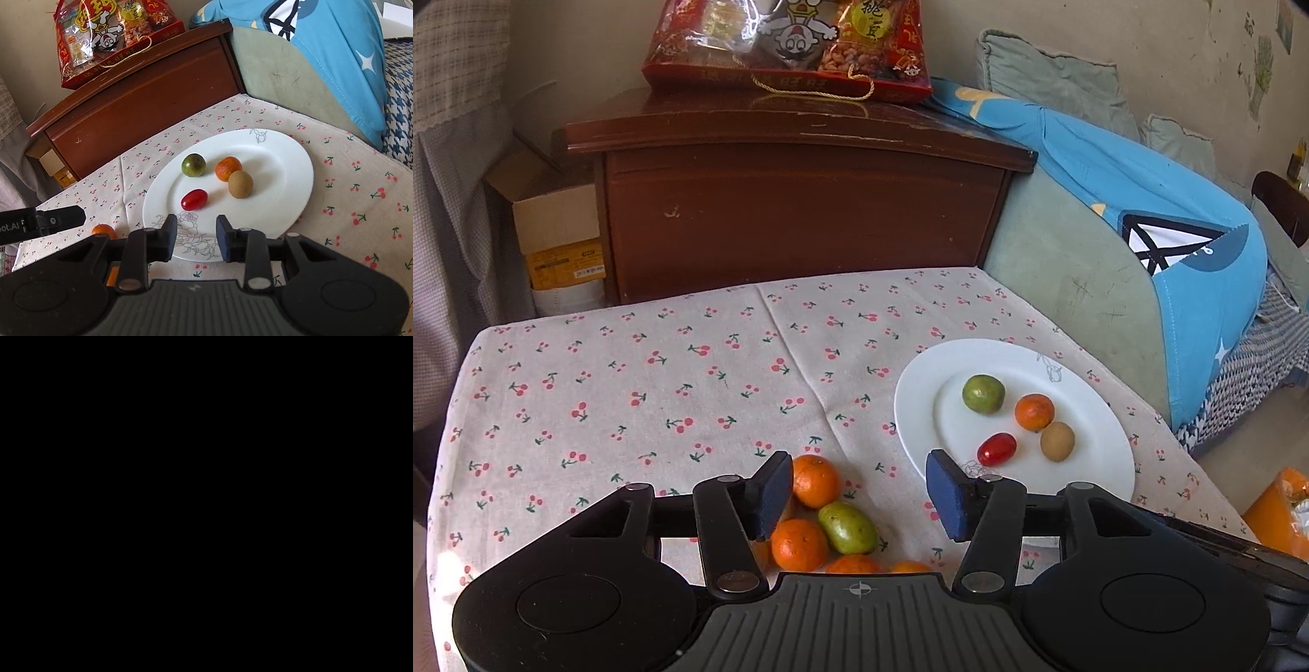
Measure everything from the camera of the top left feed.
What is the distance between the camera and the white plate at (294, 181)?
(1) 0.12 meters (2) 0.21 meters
2
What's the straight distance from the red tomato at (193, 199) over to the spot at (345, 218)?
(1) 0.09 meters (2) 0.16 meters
2
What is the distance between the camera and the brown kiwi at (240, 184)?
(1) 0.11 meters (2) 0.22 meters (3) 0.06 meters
2
